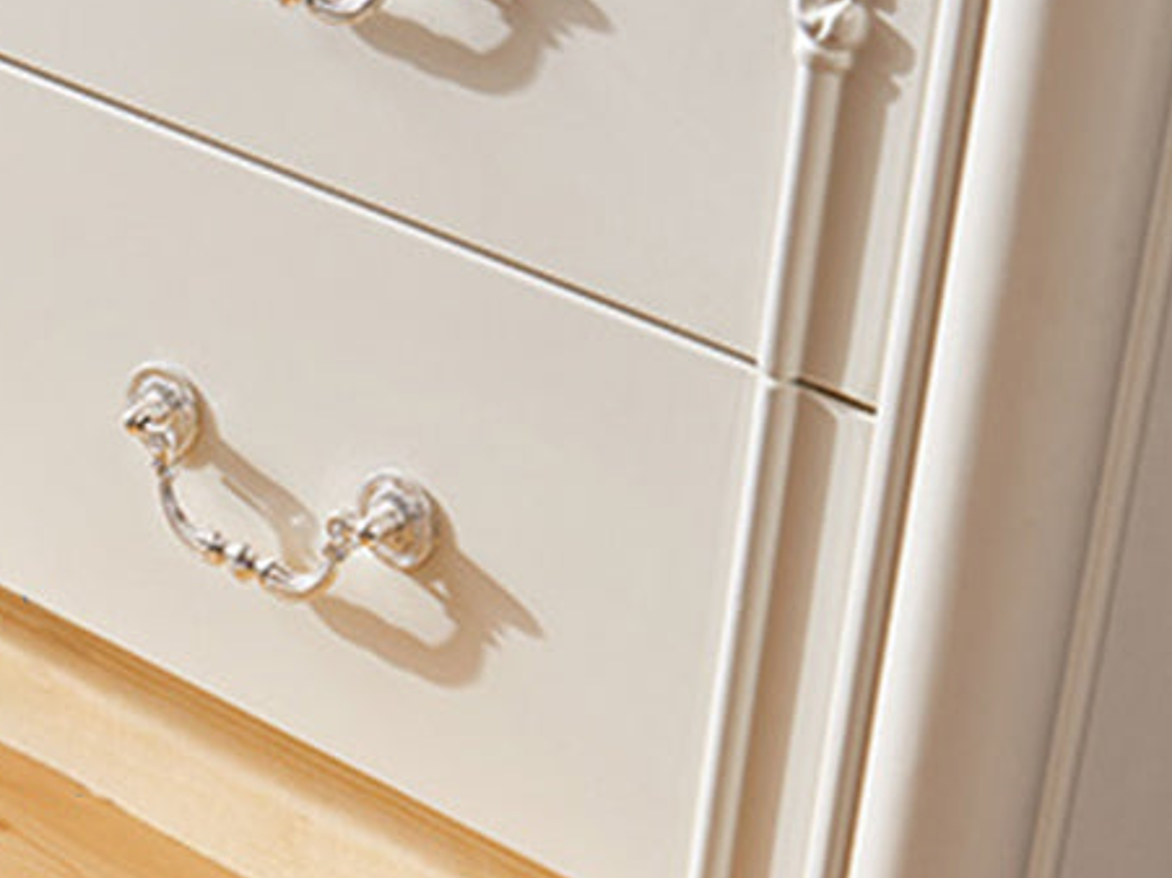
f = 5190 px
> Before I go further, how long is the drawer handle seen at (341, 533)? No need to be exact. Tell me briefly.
It measures roughly 0.1 meters.
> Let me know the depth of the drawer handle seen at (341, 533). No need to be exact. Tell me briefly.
Close to 1.8 meters.
